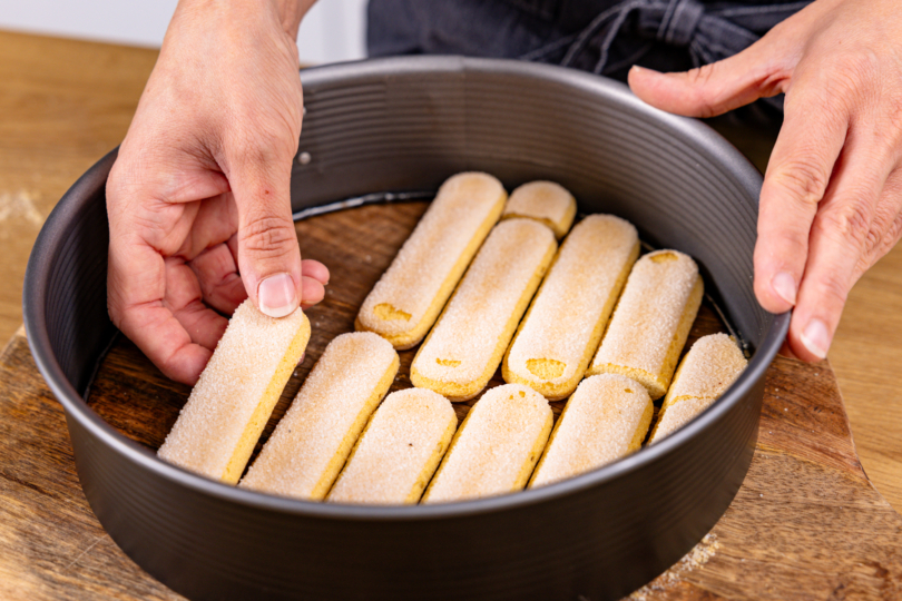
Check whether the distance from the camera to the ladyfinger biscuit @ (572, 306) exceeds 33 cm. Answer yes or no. yes
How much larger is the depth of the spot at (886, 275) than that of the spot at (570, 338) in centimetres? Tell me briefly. by 7 cm
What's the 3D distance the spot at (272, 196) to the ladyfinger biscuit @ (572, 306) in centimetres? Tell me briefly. Straight line: 13 cm.
